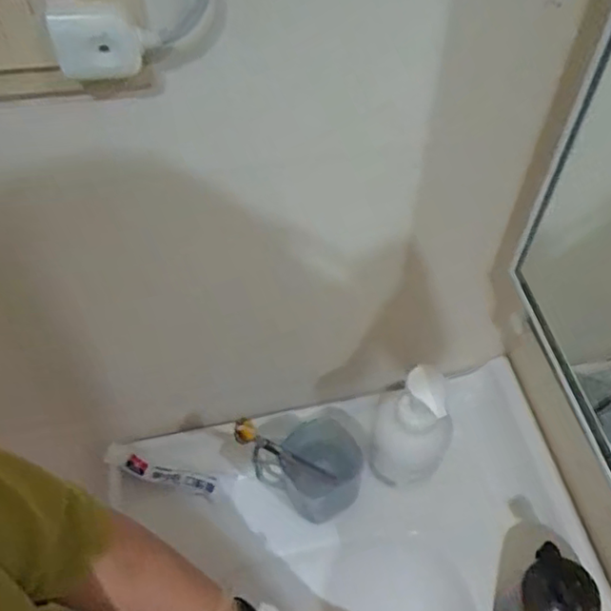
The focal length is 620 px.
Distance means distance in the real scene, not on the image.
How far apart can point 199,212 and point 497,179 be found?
0.778 feet

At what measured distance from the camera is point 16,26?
1.104 feet

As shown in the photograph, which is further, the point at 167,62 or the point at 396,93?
the point at 396,93

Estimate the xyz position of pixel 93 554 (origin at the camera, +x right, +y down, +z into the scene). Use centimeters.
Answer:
(-14.4, 17.0, 42.4)

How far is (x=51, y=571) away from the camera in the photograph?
0.414 m

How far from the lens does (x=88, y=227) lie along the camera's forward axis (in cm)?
48.8

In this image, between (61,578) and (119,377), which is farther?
(119,377)

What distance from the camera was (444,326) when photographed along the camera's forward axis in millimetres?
652

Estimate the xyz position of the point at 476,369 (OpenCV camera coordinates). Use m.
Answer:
(0.201, 0.075, 0.712)

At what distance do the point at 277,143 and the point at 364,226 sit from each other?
0.114 m

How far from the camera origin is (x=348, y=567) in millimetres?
649

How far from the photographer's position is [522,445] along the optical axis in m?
0.684

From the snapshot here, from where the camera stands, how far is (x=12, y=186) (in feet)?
1.453

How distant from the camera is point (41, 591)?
1.369ft

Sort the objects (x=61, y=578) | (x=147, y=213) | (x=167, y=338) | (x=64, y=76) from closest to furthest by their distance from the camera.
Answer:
(x=64, y=76)
(x=61, y=578)
(x=147, y=213)
(x=167, y=338)

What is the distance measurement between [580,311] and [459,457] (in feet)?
0.694

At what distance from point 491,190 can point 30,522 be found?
0.408 metres

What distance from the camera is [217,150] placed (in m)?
0.439

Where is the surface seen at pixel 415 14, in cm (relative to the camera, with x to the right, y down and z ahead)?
(6.8, -17.9, 38.9)

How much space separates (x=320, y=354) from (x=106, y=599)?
1.036 ft

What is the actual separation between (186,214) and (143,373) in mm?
222

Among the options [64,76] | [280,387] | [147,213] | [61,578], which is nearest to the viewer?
[64,76]

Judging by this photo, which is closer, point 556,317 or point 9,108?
point 9,108
